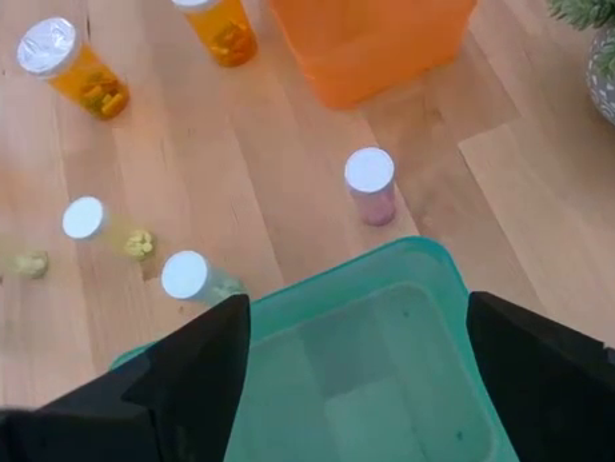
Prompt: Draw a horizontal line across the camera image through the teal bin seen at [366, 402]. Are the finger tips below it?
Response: No.

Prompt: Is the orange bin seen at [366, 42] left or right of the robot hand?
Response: Right.

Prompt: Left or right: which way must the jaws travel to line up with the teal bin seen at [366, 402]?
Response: Right.

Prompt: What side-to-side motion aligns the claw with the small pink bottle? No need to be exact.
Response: Right: 13 millimeters.

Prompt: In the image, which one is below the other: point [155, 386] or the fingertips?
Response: Point [155, 386].

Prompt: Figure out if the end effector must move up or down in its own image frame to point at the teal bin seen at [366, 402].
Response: Down.

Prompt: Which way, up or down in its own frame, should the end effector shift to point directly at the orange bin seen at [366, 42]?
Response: Up.

